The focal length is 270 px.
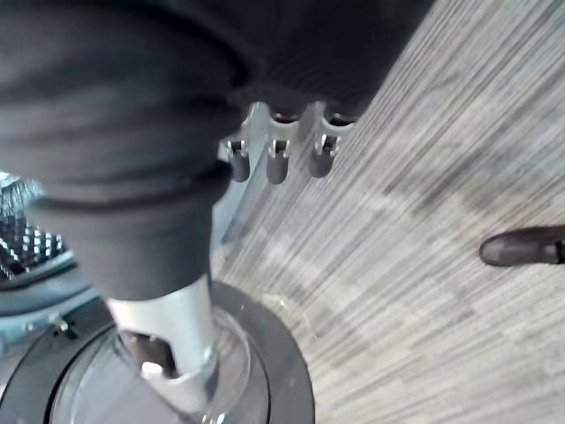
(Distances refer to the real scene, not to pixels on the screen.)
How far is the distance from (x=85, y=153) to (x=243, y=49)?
0.129 feet

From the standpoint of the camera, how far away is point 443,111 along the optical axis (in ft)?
1.52

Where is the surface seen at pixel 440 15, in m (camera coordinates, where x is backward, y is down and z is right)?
(-0.418, -0.331, 0.264)

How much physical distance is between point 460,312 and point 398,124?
422mm

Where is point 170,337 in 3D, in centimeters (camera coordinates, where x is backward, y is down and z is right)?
(-10.6, 4.6, -4.2)

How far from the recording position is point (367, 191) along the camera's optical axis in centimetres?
57.7

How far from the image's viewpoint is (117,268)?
0.237 feet

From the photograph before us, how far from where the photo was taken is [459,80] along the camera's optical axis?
43.6 centimetres

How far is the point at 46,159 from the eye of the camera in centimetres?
5.5

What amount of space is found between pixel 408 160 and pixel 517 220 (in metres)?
0.21

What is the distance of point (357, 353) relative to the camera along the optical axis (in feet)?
2.51

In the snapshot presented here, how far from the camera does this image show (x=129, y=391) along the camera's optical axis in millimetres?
297

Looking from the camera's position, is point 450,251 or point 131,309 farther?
point 450,251

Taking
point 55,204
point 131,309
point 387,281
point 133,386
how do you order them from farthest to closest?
point 387,281 → point 133,386 → point 131,309 → point 55,204

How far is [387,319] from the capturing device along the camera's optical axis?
0.67 meters

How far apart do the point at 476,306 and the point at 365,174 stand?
1.188 feet

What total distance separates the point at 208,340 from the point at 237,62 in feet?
0.34

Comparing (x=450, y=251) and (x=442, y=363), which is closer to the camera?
(x=450, y=251)

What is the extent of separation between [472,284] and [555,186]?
227 mm

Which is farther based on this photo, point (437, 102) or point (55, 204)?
point (437, 102)

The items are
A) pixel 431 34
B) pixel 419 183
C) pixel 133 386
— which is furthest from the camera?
pixel 419 183

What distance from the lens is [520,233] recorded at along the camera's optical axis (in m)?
0.47

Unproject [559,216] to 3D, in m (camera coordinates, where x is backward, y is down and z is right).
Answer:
(-0.435, -0.010, 0.475)
